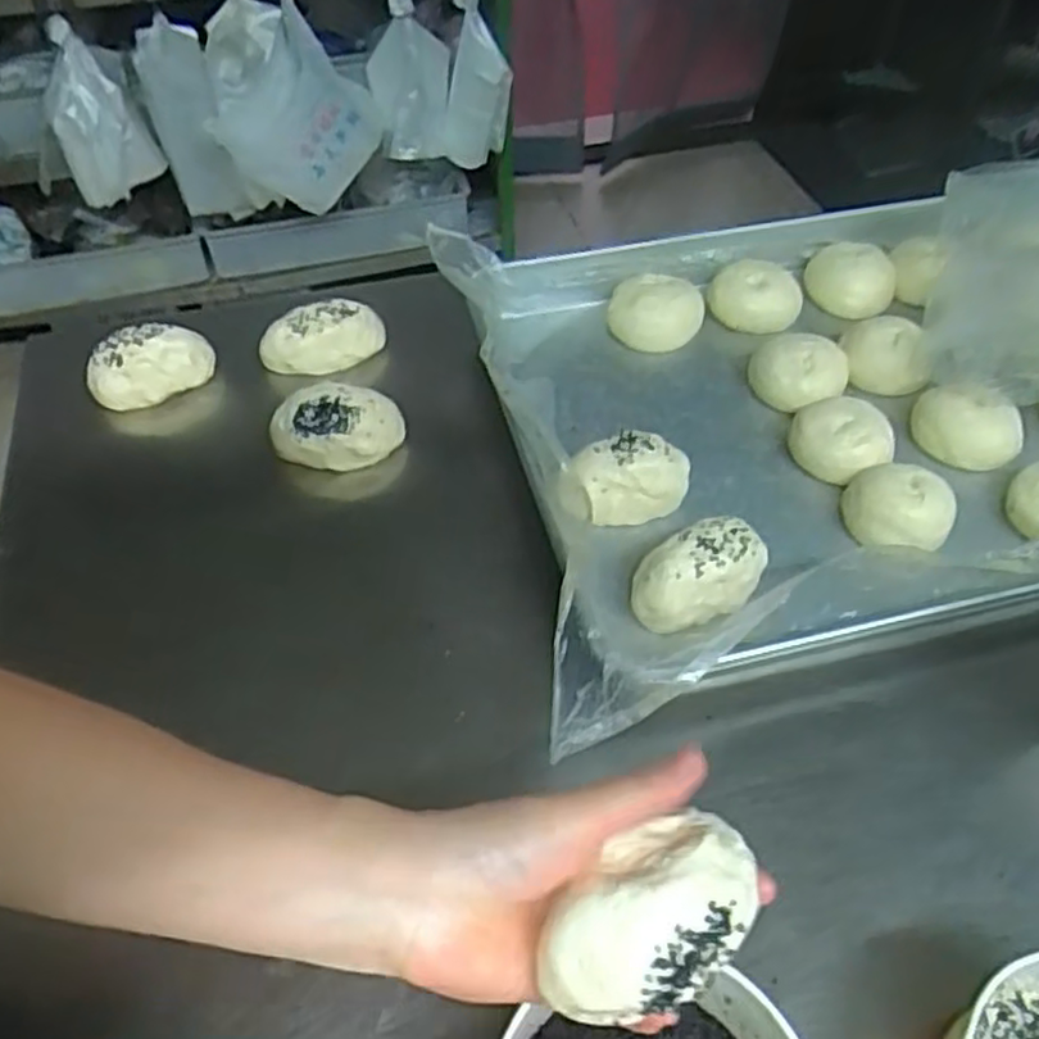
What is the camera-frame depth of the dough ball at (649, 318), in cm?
71.7
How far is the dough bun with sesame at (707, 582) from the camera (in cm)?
54.0
